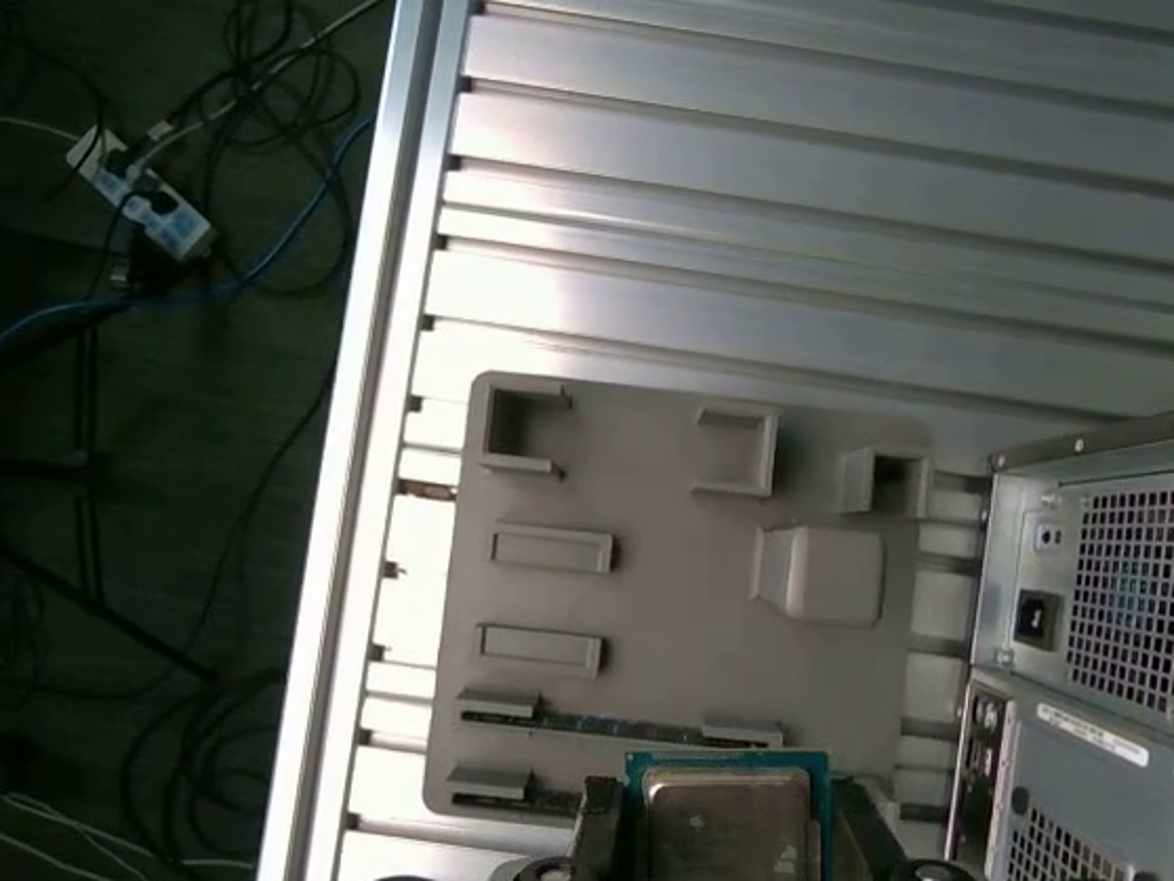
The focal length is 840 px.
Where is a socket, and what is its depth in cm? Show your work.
Location: (179, 230)
Opposite edges: (80, 139), (202, 251)
Size in the image = sqrt((202 - 80)^2 + (251 - 139)^2) = 166 px
Real size ≈ 23.8 cm
Depth = focal length * real size / size in the image = 840 * 23.8 / 166 = 120.4 cm
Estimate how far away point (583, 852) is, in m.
0.12
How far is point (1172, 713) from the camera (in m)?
0.26
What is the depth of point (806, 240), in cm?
40.5
